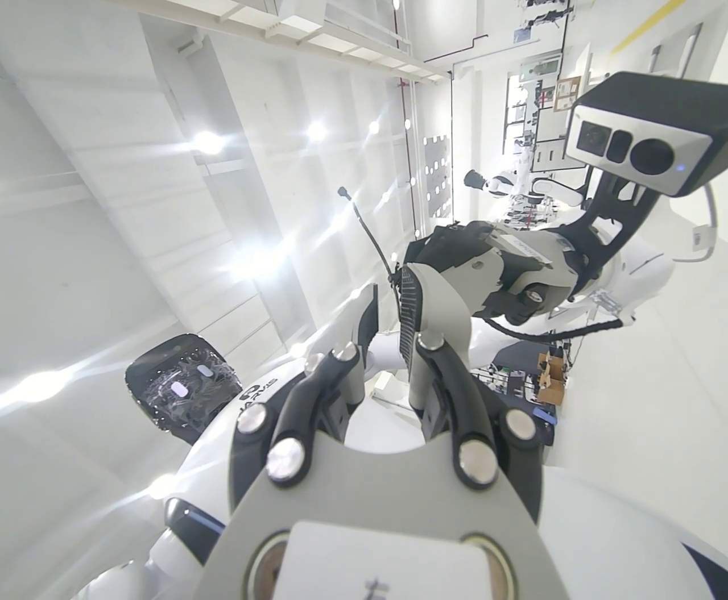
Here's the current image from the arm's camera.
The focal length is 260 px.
### Can you tell if pixel x=234, y=201 is more than 6 meters away from the camera?
1: No
2: Yes
1

### Looking at this photo, what's the depth of pixel x=654, y=50?
1: 0.96 meters
2: 2.11 meters
2

### Which is nearest the camera out of pixel x=317, y=234 and pixel x=95, y=39?
1: pixel x=317, y=234
2: pixel x=95, y=39
2

### Which has more distance from the camera: pixel x=426, y=169 or pixel x=294, y=83?
1: pixel x=426, y=169
2: pixel x=294, y=83
1

### Where along the depth axis is pixel x=605, y=475, counting from the camera?
1: 1.14 meters
2: 2.19 meters
2

### What distance is there between pixel x=234, y=201 and pixel x=317, y=234?
1: 1.61 meters
2: 3.43 meters
1

